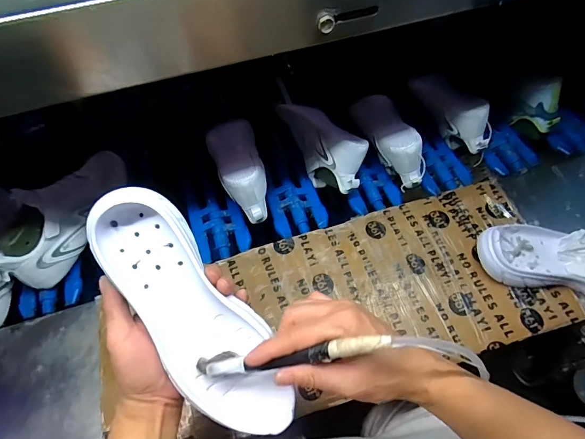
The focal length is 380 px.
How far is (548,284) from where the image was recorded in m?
0.533

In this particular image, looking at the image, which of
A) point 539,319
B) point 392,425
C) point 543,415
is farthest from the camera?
point 392,425

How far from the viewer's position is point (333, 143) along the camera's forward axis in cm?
63.1

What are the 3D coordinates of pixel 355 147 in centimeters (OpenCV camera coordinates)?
(10.4, -12.0, 62.9)

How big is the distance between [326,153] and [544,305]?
1.300 feet

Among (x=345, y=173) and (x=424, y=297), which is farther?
(x=345, y=173)

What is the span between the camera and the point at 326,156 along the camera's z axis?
646mm

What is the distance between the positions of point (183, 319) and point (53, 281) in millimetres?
336

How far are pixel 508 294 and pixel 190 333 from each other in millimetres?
447

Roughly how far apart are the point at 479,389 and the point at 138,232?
0.331 m

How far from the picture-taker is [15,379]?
0.521 metres

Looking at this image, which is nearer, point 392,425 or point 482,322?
point 482,322

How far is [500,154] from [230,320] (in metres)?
0.635

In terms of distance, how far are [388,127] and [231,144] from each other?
0.285m

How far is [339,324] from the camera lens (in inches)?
12.09

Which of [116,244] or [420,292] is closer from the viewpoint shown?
[116,244]

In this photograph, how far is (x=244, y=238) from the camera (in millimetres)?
656

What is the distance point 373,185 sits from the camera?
2.258 ft

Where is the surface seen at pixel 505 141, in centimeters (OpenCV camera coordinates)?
(42.1, -15.5, 74.3)

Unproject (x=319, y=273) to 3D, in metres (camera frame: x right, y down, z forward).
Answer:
(0.041, 0.081, 0.568)

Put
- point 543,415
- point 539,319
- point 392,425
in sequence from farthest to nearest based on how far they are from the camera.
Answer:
point 392,425 > point 539,319 > point 543,415

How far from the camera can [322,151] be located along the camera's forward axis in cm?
64.9

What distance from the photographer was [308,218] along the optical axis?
0.673 metres
